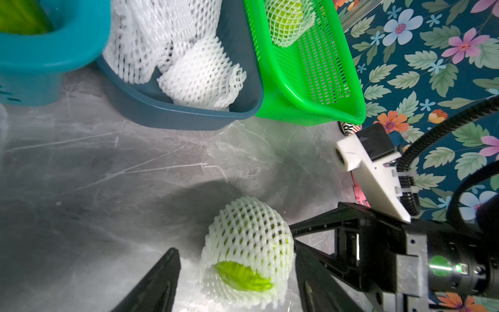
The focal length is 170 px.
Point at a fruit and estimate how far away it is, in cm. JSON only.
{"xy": [243, 277], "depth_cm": 14.0}
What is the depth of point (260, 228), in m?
0.147
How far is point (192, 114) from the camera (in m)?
0.144
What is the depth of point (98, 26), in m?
0.082
